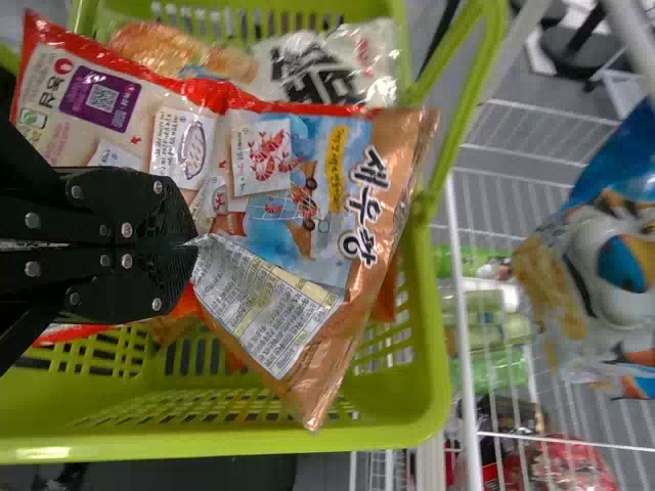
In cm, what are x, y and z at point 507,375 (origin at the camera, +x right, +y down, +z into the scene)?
(28.0, 21.3, 64.1)

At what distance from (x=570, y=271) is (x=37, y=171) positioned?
1.414 ft

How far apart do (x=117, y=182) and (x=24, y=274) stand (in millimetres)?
42

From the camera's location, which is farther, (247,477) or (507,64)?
(247,477)

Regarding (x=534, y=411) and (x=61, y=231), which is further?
(x=534, y=411)

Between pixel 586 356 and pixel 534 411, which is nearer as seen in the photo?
pixel 586 356

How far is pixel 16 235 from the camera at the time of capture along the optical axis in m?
0.09

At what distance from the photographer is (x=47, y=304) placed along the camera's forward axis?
0.350 ft

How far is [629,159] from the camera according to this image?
1.209 feet

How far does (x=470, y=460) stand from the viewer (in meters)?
0.36

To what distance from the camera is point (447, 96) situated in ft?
5.34

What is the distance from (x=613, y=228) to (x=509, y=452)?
1.089ft

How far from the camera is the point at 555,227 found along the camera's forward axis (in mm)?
427

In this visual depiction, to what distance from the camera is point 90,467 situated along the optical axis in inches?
22.64

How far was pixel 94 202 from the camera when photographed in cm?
11.9

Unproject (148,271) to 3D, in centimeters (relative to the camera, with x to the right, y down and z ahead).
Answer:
(-6.5, 1.0, 14.2)

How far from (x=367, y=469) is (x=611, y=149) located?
788 mm

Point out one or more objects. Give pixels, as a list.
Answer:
- green basket (435, 394)
- orange bag (173, 48)
- white bag (334, 61)
- orange-and-brown snack bag (292, 201)
